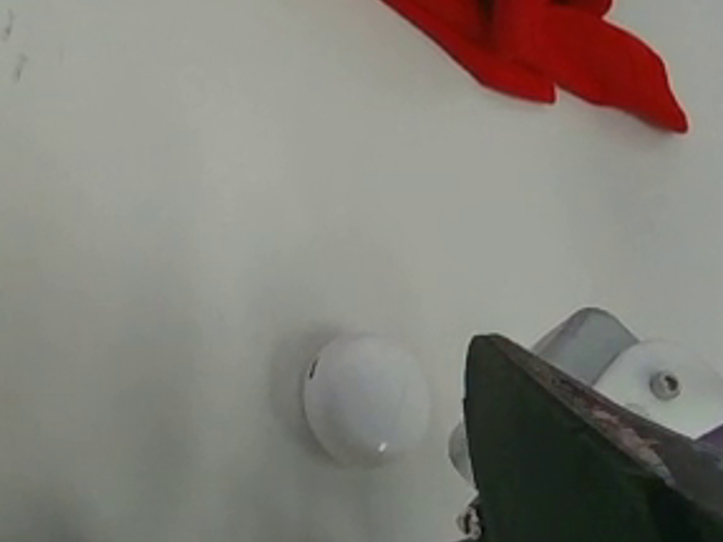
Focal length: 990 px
Along the viewing direction, how far away is the spot at (185, 137)? Answer in a sentence.

From where the picture was taken, the spot at (185, 137) is about 36.3 cm away.

Which is nearest the camera out of the spot at (301, 417) and the spot at (527, 487)? Answer in a sentence.

The spot at (301, 417) and the spot at (527, 487) differ in depth, and the closer of them is the spot at (527, 487).

Quick check: how far is the spot at (426, 245) from the spot at (331, 134)? Answer in a sentence.

The distance of the spot at (426, 245) from the spot at (331, 134) is about 6.1 cm.

how far is it the spot at (185, 137) to the spot at (301, 417)
Answer in a sentence.

The spot at (185, 137) and the spot at (301, 417) are 11.2 cm apart.

